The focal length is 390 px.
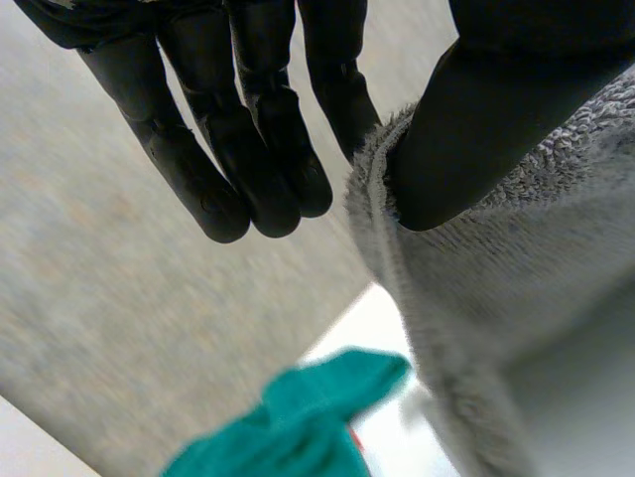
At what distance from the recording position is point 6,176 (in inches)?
22.90

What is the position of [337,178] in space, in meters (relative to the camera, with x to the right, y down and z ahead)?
(0.037, -0.120, 0.739)

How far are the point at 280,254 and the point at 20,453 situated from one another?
48.3 cm

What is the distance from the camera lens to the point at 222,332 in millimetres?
681

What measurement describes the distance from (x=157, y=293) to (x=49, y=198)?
0.721 feet

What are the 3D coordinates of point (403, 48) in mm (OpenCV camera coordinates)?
(176, -402, 804)

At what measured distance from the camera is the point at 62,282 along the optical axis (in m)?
0.606

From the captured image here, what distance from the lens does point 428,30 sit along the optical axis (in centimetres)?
81.9

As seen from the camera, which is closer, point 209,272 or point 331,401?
point 331,401

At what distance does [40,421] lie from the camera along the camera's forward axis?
600 mm

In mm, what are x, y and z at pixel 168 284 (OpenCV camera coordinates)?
(-252, 72, 653)

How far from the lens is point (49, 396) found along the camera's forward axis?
604 millimetres

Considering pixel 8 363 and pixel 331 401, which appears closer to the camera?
pixel 331 401

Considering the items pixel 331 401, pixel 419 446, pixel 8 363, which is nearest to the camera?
pixel 419 446

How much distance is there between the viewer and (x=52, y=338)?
604 mm

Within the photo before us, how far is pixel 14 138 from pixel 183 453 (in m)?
0.522

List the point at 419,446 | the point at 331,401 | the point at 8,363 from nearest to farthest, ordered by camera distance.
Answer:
1. the point at 419,446
2. the point at 331,401
3. the point at 8,363

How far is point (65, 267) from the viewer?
607 millimetres

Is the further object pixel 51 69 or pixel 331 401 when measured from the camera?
pixel 51 69

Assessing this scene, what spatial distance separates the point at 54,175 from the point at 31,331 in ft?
0.799

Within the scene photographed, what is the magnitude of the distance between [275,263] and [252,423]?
0.305m

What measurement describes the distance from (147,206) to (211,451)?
1.318ft

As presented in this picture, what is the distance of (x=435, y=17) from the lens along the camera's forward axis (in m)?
0.823
